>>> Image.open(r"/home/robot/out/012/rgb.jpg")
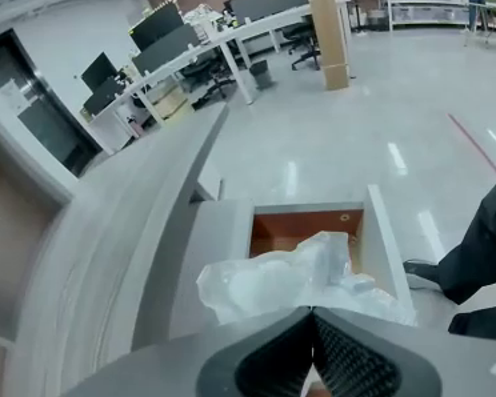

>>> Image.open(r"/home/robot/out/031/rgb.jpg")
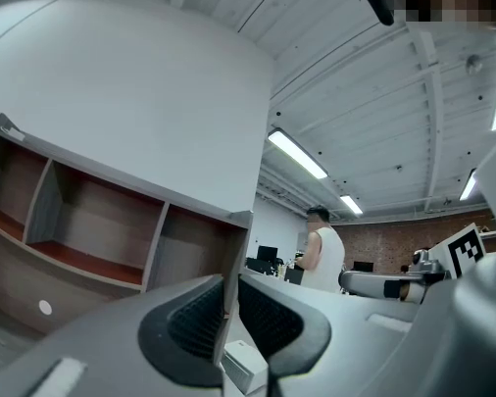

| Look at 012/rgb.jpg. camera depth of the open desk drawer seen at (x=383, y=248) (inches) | 5.5 |
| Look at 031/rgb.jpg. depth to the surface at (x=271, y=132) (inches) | 63.4 |
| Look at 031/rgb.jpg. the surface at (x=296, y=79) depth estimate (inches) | 52.2 |
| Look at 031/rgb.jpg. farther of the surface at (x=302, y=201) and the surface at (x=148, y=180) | surface at (x=302, y=201) |
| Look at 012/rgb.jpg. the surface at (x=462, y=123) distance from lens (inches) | 31.4 |
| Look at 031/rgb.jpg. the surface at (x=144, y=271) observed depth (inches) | 10.0 |
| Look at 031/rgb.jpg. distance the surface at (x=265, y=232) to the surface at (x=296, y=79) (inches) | 141.5 |
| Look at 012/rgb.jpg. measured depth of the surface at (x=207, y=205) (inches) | 9.5 |
